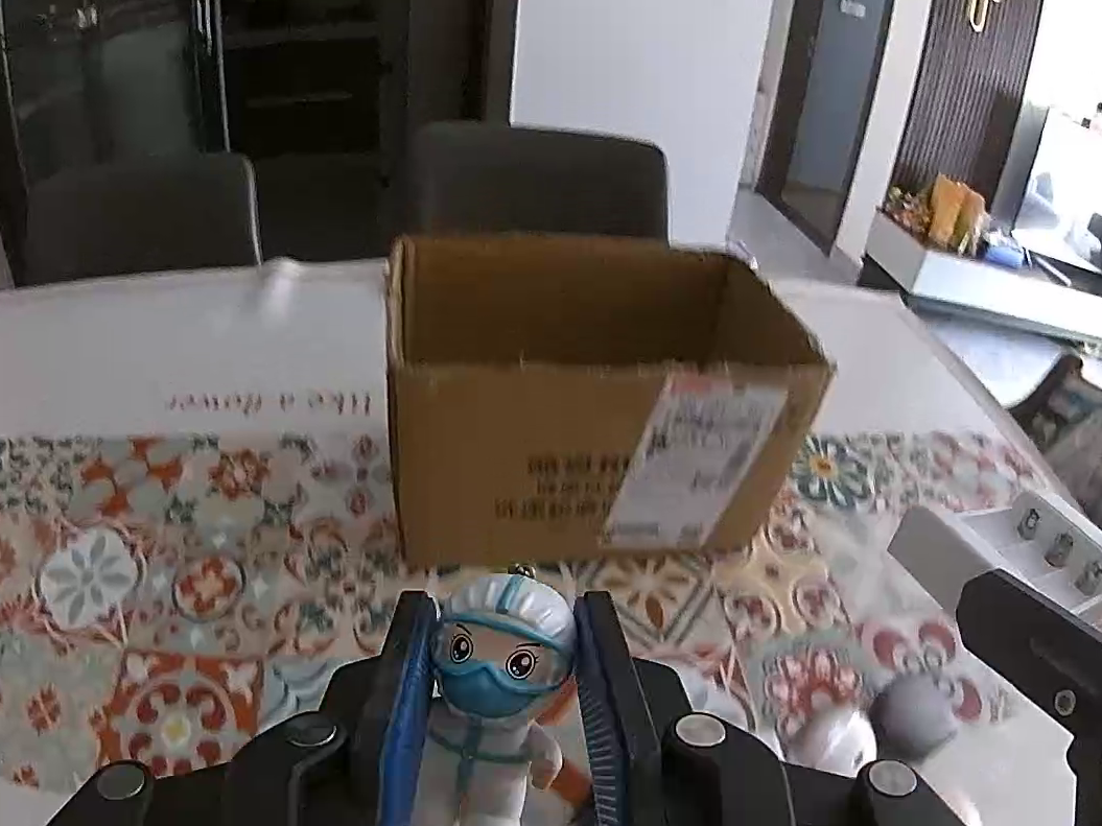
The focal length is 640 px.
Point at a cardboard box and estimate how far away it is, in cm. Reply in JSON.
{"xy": [583, 397], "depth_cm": 30.8}
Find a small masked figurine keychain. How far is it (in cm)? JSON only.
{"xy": [501, 646], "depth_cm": 10.2}
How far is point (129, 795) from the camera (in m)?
0.060
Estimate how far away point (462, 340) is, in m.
0.447
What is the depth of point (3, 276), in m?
1.481
